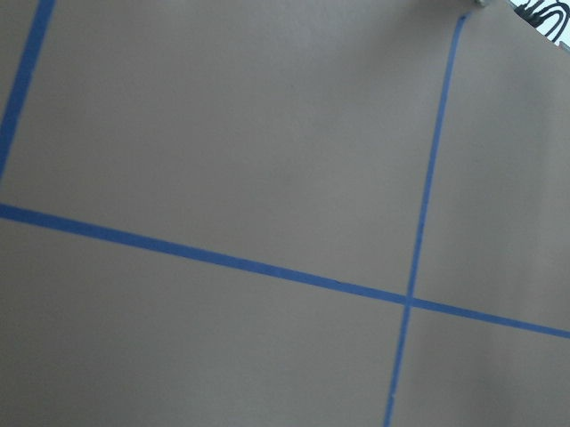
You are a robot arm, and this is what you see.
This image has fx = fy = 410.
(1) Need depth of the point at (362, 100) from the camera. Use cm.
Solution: 43.1cm.
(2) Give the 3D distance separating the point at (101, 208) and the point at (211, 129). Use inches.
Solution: 4.4in.
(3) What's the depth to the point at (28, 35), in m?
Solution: 0.296m.
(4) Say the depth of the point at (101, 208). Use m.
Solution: 0.319m.
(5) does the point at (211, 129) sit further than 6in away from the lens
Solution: Yes.
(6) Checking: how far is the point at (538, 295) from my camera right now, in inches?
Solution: 22.5in.
